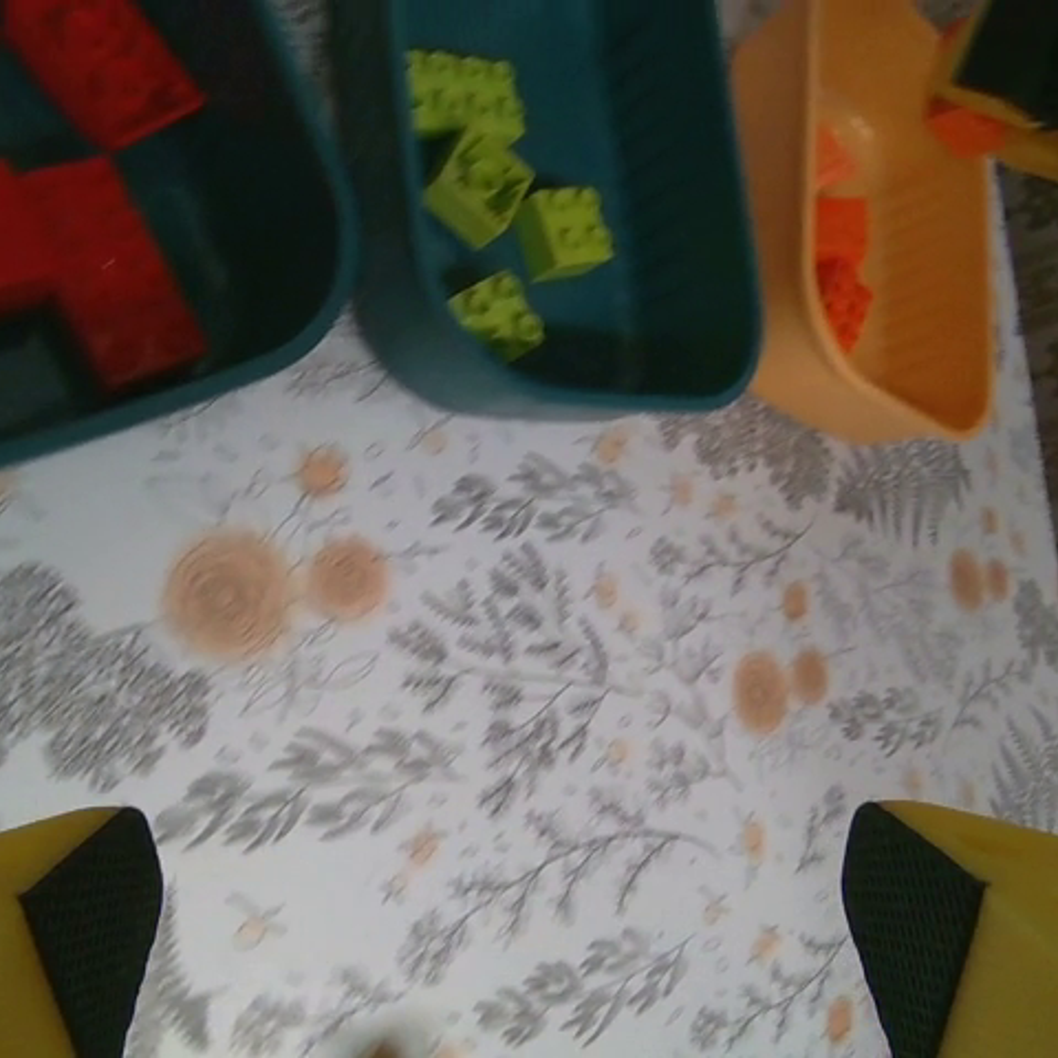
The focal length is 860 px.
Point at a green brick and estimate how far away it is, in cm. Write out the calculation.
Location: (492, 309)
Edges: (478, 282), (519, 355)
Size in pixels = √((519 − 478)² + (355 − 282)²) = 84 px
True size ≈ 3.1 cm
Distance = focal length × true size / size in pixels = 860 × 3.1 / 84 = 31.7 cm
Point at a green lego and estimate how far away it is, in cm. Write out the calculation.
Location: (560, 230)
Edges: (552, 190), (575, 273)
Size in pixels = √((575 − 552)² + (273 − 190)²) = 86 px
True size ≈ 3.4 cm
Distance = focal length × true size / size in pixels = 860 × 3.4 / 86 = 34.0 cm
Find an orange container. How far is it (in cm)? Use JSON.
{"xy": [840, 67], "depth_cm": 49.7}
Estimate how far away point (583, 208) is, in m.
0.358
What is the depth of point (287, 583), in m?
0.287
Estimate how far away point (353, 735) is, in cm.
29.3
